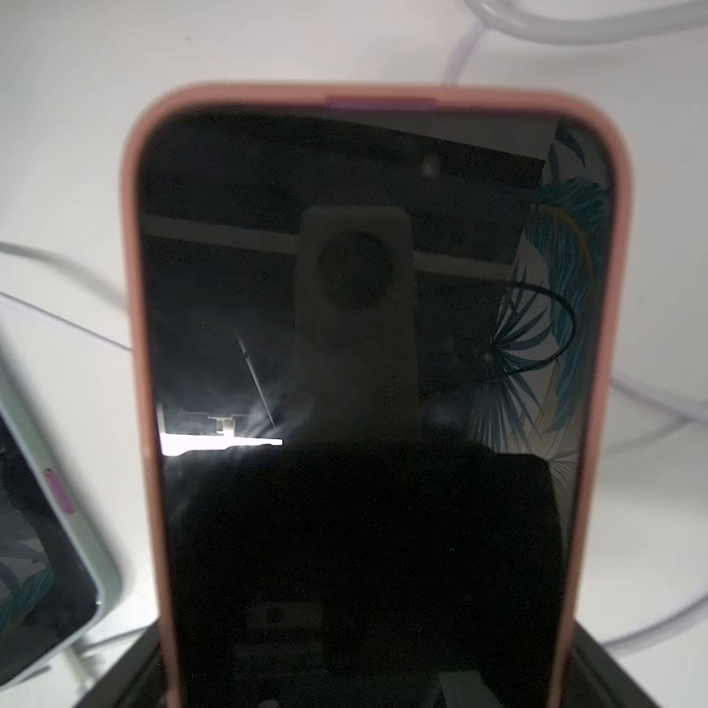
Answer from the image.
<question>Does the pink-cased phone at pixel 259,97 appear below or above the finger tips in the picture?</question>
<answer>above</answer>
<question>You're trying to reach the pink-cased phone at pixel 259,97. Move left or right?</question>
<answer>left</answer>
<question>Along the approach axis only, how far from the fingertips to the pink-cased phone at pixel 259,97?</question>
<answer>roughly 6mm</answer>
